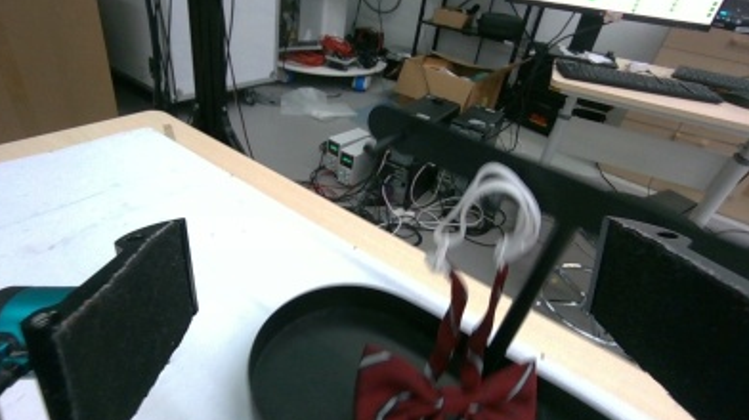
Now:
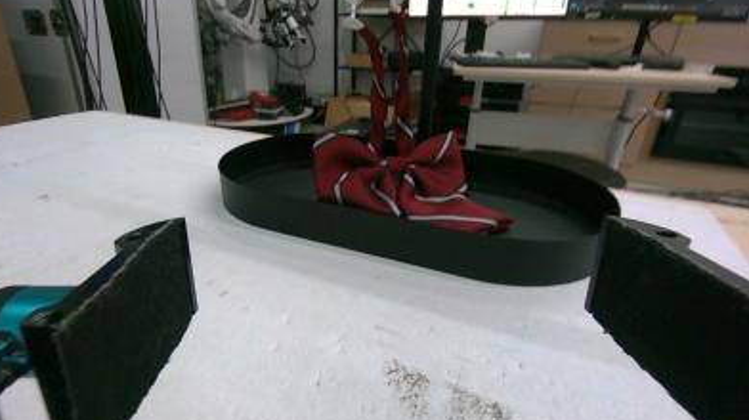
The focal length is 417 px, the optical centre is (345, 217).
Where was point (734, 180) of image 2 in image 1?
out of view
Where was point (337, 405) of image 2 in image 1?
out of view
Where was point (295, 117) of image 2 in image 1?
[367, 70]
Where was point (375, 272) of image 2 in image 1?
out of view
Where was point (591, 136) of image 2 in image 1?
[694, 169]
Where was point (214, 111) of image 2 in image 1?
[285, 52]
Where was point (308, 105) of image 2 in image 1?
[383, 58]
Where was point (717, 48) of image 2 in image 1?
out of view
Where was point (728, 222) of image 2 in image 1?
out of view
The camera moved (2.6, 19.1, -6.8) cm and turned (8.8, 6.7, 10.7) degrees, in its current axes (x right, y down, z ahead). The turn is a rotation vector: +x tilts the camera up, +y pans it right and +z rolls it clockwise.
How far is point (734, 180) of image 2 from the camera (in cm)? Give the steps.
Match in image 1: out of view, so can't triangulate
Estimated depth ≈ 207.9 cm
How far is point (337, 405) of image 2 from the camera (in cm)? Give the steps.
Match in image 1: out of view, so can't triangulate
Estimated depth ≈ 16.0 cm
